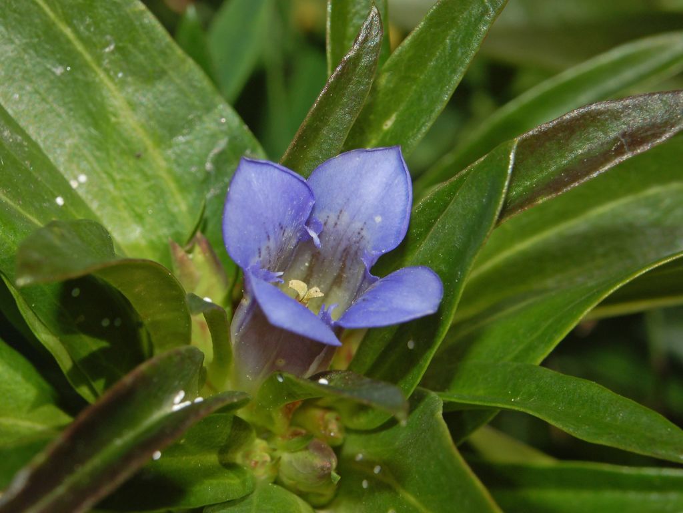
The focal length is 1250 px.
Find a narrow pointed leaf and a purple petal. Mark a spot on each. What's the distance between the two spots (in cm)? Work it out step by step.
Narrow pointed leaf: pixel (442, 256), depth: about 12.3 cm
Purple petal: pixel (363, 200), depth: about 12.7 cm
Difference in the image plane: about 1.0 cm
Depth difference = 12.7 - 12.3 = 0.4 cm
Distance = sqrt(difference in the image plane^2 + depth difference^2) = sqrt(1.0^2 + 0.4^2) = 1.1 cm
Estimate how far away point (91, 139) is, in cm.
14.4
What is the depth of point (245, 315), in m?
0.127
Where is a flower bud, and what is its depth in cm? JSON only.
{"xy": [310, 472], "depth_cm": 12.9}
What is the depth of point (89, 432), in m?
0.105
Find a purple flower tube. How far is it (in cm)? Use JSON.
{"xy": [319, 259], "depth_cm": 13.5}
